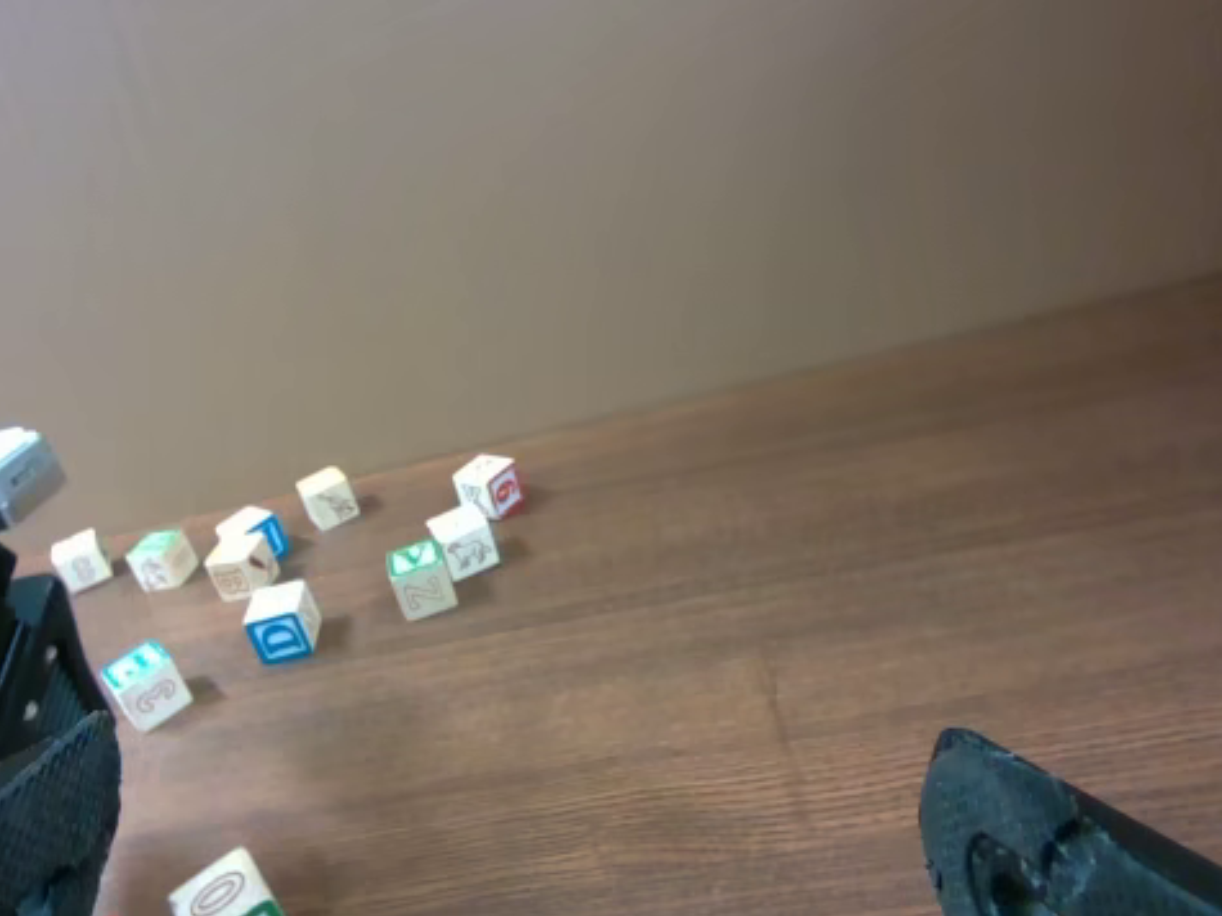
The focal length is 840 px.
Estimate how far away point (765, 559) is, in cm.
42.6
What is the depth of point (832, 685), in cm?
33.8
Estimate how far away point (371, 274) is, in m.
0.59
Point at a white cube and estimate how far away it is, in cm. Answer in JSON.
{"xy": [145, 680], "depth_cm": 42.3}
